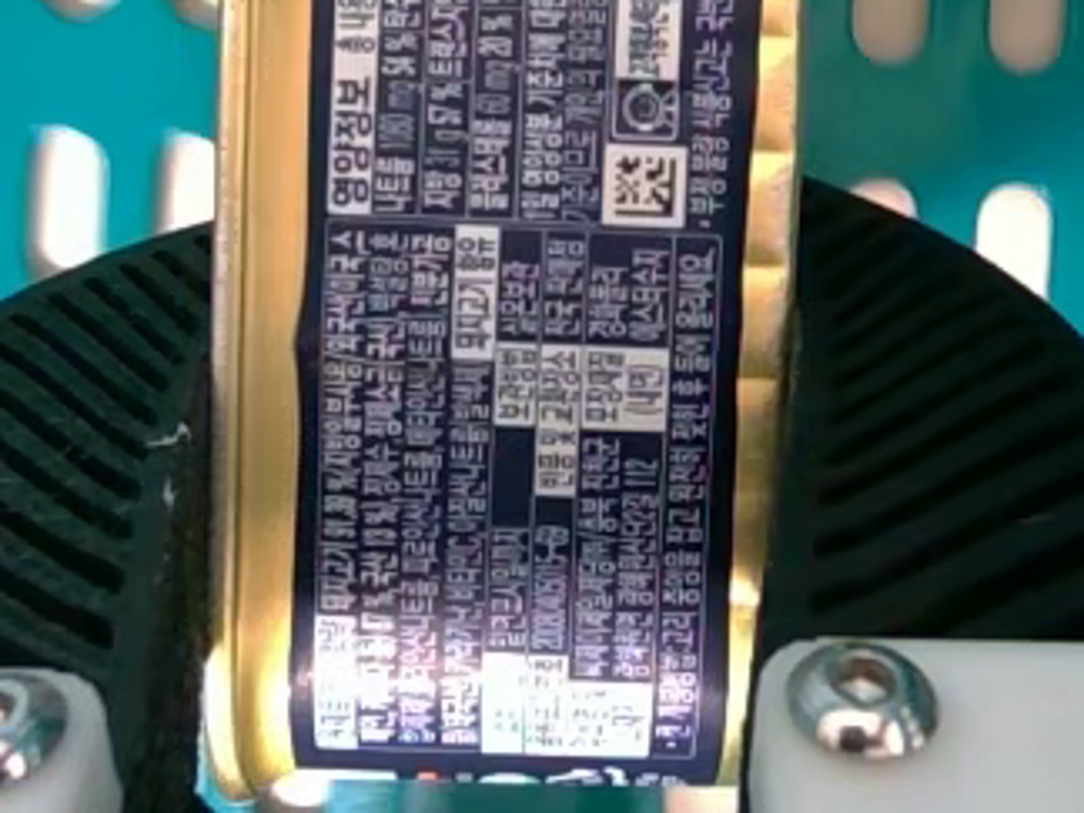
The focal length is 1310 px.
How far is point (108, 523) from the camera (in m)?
0.091
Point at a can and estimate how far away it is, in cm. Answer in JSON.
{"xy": [550, 279], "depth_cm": 10.8}
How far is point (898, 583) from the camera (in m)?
0.085
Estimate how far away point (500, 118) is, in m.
0.108
